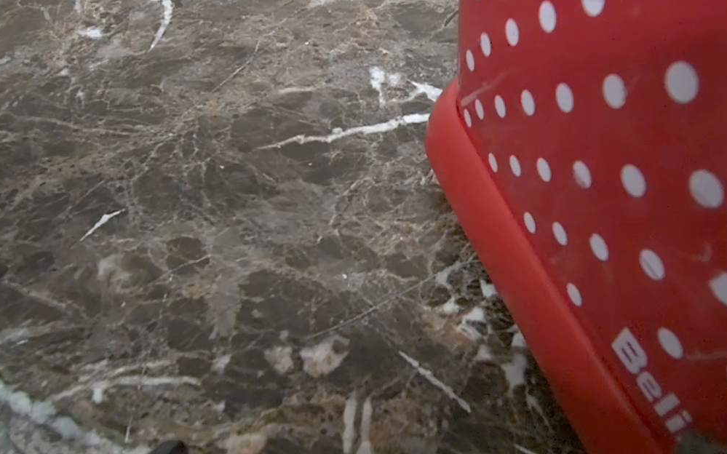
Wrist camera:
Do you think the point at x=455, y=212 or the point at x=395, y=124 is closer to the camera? The point at x=455, y=212 is closer to the camera.
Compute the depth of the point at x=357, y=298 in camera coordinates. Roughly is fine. Maybe 19 centimeters.
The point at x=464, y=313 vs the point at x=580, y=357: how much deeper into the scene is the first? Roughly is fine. Close to 5 centimeters.
